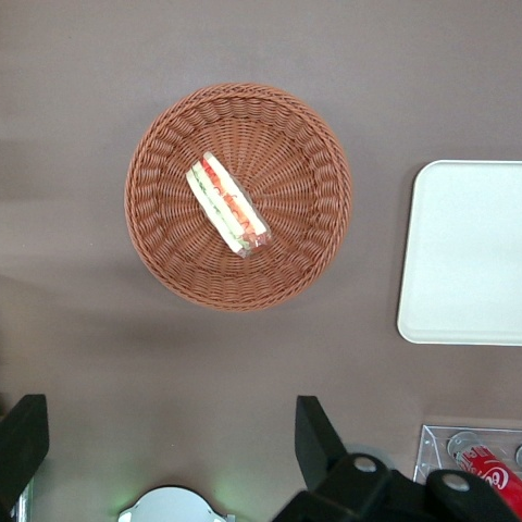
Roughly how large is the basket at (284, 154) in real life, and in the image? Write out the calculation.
Real span ≈ 28.9 cm
Edge pixels: (238, 84), (238, 310)
Span in pixels = 310 - 84 = 226 px
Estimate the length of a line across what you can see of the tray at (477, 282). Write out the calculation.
Real span ≈ 26.7 cm
Edge pixels: (474, 161), (474, 344)
Span in pixels = 344 - 161 = 183 px
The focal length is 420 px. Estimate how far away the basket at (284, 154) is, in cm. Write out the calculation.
Depth = focal length · real span / span in pixels = 420 · 28.9 / 226 = 53.7 cm
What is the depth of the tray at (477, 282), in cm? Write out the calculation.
Depth = focal length · real span / span in pixels = 420 · 26.7 / 183 = 61.3 cm
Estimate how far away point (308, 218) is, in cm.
58.4
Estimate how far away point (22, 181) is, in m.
0.61
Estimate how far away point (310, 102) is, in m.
0.56
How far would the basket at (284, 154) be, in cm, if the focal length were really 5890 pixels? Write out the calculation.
Depth = focal length · real span / span in pixels = 5890 · 28.9 / 226 = 753.2 cm
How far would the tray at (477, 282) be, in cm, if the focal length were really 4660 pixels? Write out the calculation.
Depth = focal length · real span / span in pixels = 4660 · 26.7 / 183 = 679.9 cm
